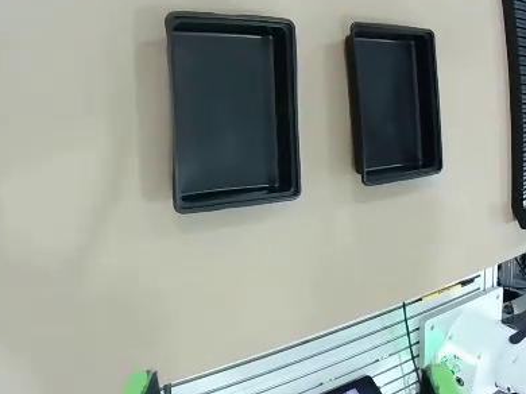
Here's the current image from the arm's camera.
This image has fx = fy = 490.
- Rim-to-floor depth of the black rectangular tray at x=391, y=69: 0.029 meters
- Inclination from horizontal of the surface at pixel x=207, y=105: 1°
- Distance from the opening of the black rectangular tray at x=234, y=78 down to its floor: 0.030 meters
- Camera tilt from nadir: 28°
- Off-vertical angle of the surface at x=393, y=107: 89°
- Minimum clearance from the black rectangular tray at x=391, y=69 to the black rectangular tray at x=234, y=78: 0.072 meters
